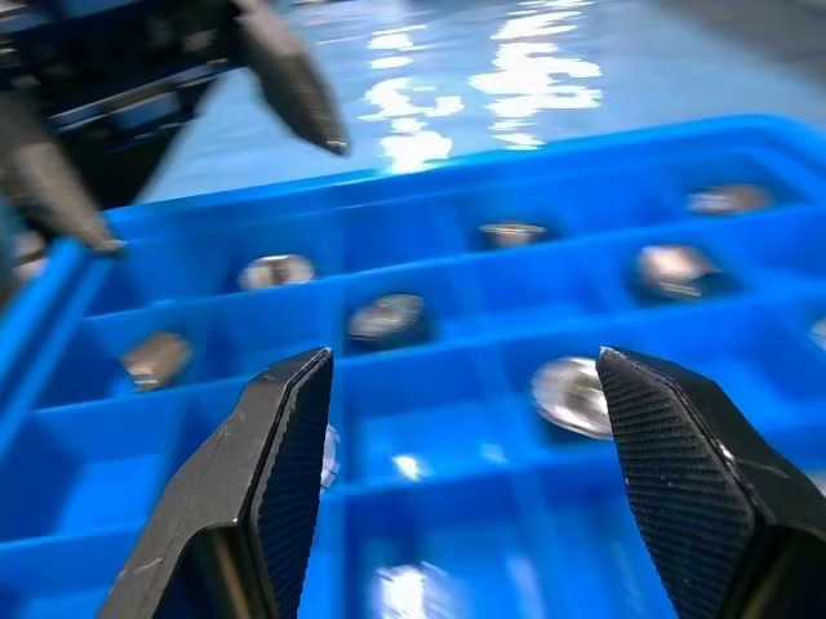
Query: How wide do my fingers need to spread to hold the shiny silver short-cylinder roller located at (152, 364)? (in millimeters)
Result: approx. 22 millimeters
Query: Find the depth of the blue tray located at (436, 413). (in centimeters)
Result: approx. 18.4 centimeters
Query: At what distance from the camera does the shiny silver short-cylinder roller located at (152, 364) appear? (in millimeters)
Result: approx. 183 millimeters
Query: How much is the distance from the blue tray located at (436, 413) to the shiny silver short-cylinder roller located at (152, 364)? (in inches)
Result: approx. 4.1 inches
